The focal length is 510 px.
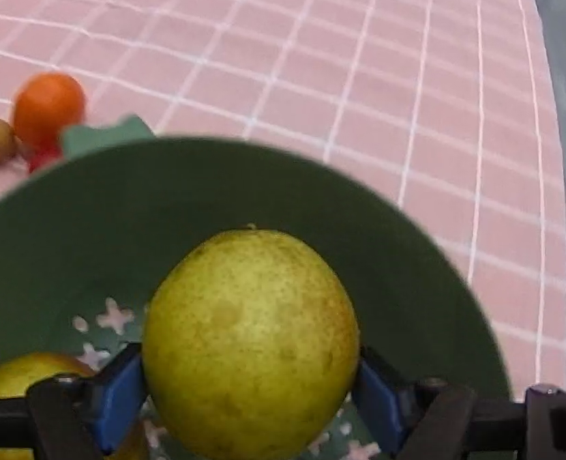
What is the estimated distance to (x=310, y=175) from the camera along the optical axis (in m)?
0.178

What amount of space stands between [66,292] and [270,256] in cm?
11.1

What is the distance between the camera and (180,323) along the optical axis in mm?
110

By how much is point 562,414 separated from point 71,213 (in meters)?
0.161

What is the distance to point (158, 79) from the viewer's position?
0.998 ft

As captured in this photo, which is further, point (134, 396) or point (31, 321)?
point (31, 321)

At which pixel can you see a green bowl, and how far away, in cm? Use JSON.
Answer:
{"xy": [190, 185], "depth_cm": 18.3}

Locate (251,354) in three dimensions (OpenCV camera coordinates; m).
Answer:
(-0.006, 0.026, 0.105)

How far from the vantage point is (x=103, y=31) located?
0.323 meters

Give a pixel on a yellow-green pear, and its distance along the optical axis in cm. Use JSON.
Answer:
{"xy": [251, 342], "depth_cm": 10.6}

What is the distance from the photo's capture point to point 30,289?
0.573 ft

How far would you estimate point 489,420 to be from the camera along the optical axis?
0.280 ft

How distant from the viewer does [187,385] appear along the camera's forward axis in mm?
107

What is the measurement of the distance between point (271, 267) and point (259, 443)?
40 millimetres

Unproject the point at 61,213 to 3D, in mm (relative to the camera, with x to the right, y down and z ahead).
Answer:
(-78, -6, 168)

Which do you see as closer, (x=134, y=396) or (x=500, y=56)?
(x=134, y=396)

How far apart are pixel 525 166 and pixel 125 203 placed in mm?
261

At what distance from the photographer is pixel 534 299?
0.263m

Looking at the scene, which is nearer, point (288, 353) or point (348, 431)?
point (288, 353)
